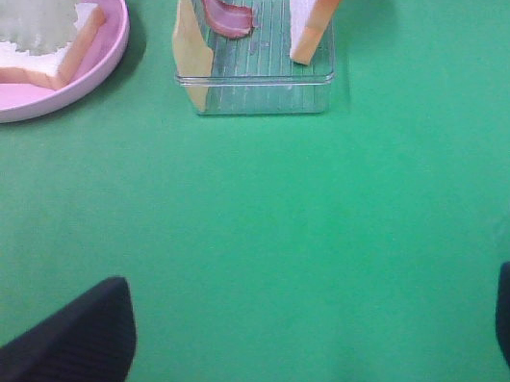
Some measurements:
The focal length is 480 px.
in this photo, which way does the pink plate near x=22, y=101 have to slide to end up at the bacon strip near x=227, y=19: right or left?
Right.

Given the pink plate near x=22, y=101, is the bacon strip near x=227, y=19 down or up from it in the picture?
Up.

Will moving the gripper forward by 30 in undershoot the bacon strip near x=227, y=19 at the fingertips?
No.

Would the gripper's fingertips be past the pink plate near x=22, y=101 after a 7.1 in push forward?
No.

